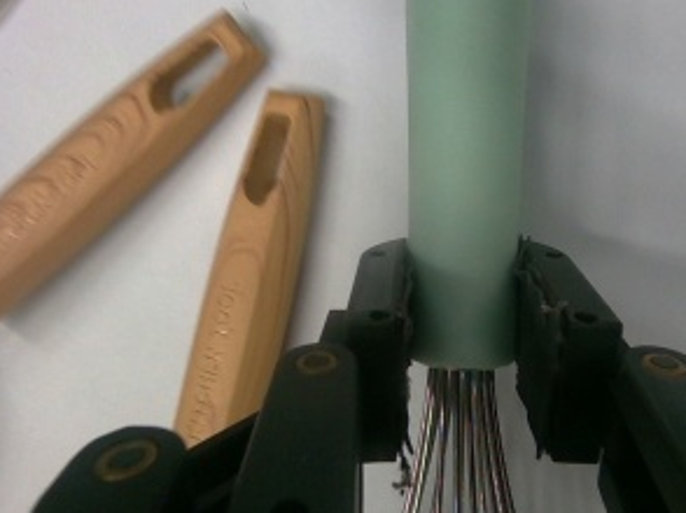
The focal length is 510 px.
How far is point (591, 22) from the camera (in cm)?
11.9
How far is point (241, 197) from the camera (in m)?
0.123
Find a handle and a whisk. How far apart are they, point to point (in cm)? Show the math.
Handle: at (66, 199), depth: about 12.8 cm
Whisk: at (467, 15), depth: about 8.1 cm
Gap across the image: about 9.9 cm
Depth gap = 12.8 - 8.1 = 4.7 cm
Total distance = sqrt(gap across the image^2 + depth gap^2) = sqrt(9.9^2 + 4.7^2) = 11.0 cm
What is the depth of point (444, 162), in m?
0.087
